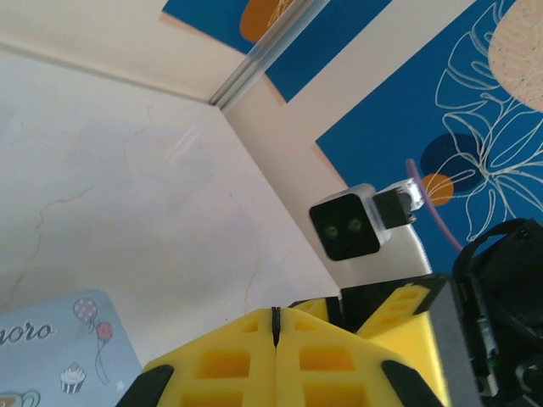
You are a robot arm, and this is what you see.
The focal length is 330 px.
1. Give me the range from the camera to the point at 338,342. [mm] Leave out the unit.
71
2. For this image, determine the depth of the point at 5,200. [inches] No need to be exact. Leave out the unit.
12
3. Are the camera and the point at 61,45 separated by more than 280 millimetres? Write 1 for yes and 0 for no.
1
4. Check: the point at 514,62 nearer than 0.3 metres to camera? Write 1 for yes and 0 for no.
0
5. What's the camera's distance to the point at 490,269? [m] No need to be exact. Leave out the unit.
0.22
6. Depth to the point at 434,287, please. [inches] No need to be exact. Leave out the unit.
6
